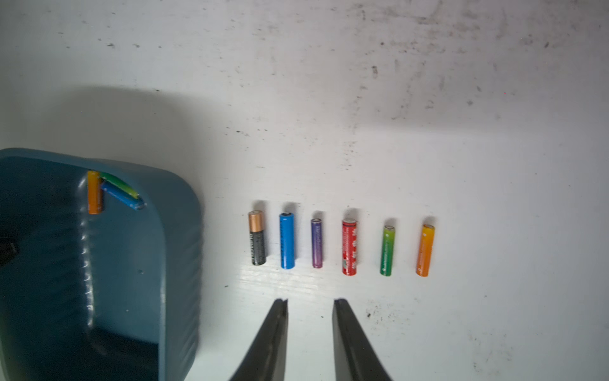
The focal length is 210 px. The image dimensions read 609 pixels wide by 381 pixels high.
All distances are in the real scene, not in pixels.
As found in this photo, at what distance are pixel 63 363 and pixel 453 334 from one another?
1.296 feet

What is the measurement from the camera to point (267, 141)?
0.19 m

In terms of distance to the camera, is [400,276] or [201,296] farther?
[201,296]

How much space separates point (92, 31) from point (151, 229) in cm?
17.9

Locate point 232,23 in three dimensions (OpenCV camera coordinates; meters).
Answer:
(-0.061, -0.132, 0.181)

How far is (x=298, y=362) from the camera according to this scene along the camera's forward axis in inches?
9.11

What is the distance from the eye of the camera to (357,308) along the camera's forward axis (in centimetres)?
21.2

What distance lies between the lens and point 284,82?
18.4 centimetres

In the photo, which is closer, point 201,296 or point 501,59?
point 501,59

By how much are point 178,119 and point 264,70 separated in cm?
9.2

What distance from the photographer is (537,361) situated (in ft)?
0.66

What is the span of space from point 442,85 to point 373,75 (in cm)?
5.4

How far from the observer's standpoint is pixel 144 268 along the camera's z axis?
230 mm

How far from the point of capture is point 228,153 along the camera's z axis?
0.658 feet

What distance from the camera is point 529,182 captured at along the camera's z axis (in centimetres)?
17.5

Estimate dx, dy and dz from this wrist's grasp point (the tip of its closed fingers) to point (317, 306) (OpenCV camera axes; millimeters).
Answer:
(13, 60, 122)

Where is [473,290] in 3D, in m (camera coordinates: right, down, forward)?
(0.155, 0.086, 0.196)

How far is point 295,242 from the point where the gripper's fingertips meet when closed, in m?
0.11

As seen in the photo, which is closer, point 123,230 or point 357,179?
point 357,179

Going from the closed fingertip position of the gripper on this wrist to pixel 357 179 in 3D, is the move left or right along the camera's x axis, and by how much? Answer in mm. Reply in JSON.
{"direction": "right", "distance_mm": 47}

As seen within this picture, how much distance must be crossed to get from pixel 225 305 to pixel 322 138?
7.54 inches

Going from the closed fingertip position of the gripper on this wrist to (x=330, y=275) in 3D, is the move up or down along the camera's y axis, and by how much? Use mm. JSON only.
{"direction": "down", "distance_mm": 27}

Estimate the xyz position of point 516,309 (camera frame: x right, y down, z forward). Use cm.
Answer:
(19.4, 10.1, 19.5)

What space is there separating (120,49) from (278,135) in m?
0.16

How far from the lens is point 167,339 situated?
16.3cm
